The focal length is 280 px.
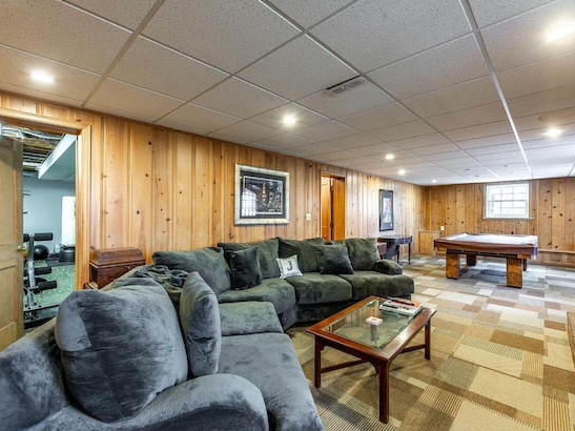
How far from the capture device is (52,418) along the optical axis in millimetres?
864

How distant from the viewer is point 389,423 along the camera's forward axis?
1.75 meters

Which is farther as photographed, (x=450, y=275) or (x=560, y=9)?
(x=450, y=275)

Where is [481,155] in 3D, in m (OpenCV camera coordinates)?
(3.18, -1.00, 4.75)

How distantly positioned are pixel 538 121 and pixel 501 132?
0.45 meters

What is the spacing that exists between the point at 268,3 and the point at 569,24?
5.10 feet

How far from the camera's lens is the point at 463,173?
6.73 meters

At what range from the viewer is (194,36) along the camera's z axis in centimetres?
152

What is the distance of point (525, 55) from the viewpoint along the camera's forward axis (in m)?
1.80

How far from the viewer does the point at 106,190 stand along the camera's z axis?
8.82 ft

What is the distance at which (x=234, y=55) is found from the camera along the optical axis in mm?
1726

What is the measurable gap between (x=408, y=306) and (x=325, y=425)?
134cm

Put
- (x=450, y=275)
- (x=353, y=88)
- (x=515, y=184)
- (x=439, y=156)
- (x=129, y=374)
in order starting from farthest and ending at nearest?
(x=515, y=184) > (x=450, y=275) > (x=439, y=156) > (x=353, y=88) > (x=129, y=374)

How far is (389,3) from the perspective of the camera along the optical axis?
1.34m

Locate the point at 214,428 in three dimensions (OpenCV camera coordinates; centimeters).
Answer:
(-26, 75, 95)

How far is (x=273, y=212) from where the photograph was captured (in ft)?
14.6

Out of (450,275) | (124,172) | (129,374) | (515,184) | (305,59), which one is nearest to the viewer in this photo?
(129,374)

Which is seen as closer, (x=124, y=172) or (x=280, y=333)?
(x=280, y=333)

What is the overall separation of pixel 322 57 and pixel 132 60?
4.06ft

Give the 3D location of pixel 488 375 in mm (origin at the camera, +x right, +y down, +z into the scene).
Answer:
(1592, 1281, 2314)

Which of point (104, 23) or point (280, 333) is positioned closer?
point (104, 23)

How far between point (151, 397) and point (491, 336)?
134 inches

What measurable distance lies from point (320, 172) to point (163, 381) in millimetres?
4769
